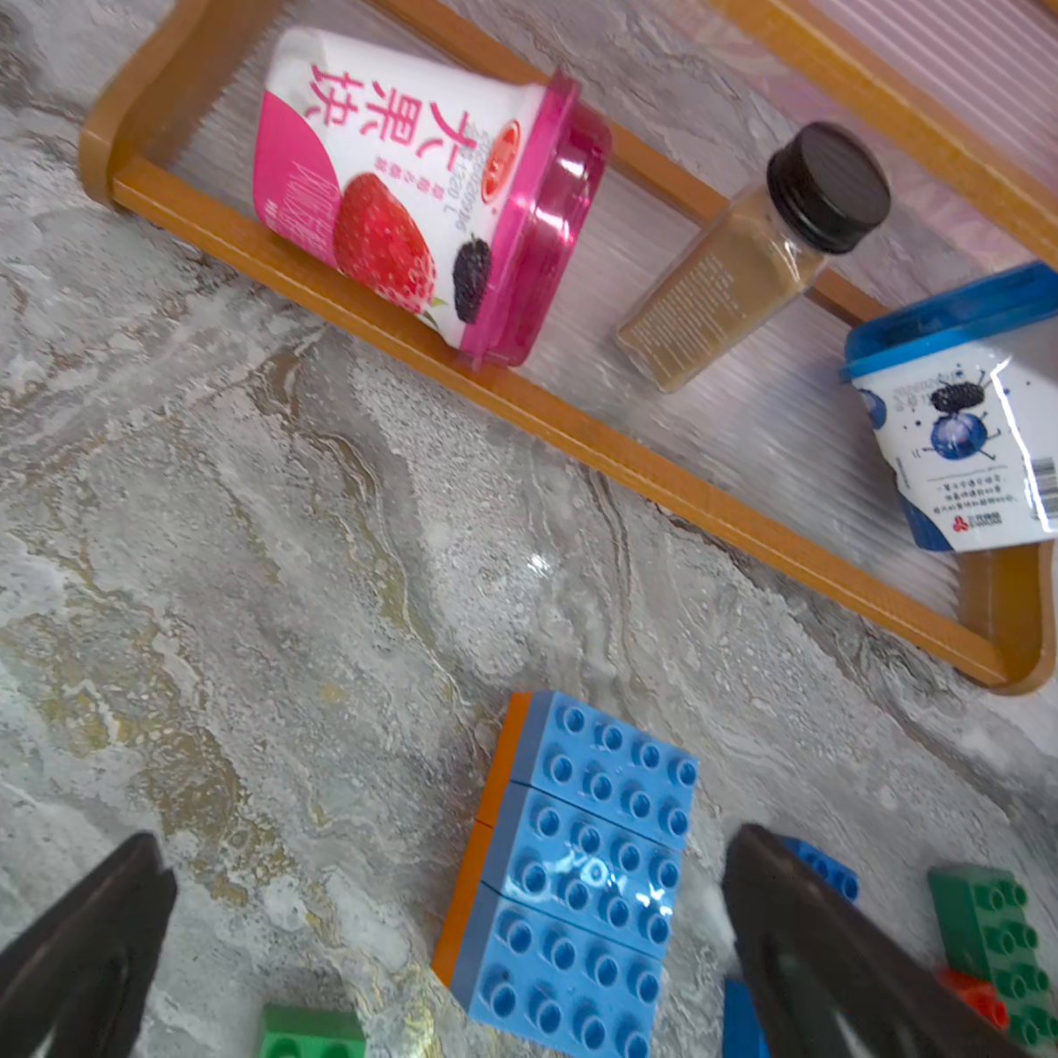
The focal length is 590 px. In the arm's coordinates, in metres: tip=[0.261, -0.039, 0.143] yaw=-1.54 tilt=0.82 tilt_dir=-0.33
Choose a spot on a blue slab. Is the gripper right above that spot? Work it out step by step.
Blue slab: pixel (588, 758)
Spot straight below the gripper: (319, 775)
Gap right in the picture ~ 0.086 m
Gap up in the picture ~ 0.006 m
Picture right, in the arm's axes = (cos(yaw), sin(yaw)) = (cos(-1.54), sin(-1.54)) = (0.031, -1.000)
Picture up, in the arm's axes = (-sin(yaw), cos(yaw)) = (1.000, 0.031)
Move = gap right * picture right + gap up * picture up = 0.086 * (0.031, -1.000) + 0.006 * (1.000, 0.031) = (0.009, -0.086) m
Target = tip + move = (0.261, -0.039) + (0.009, -0.086) = (0.270, -0.125) m
Length of the move = sqrt(0.009**2 + (-0.086)**2) = 0.086 m
Lined up (within 0.02 m)? 0.086 >= 0.02, so no
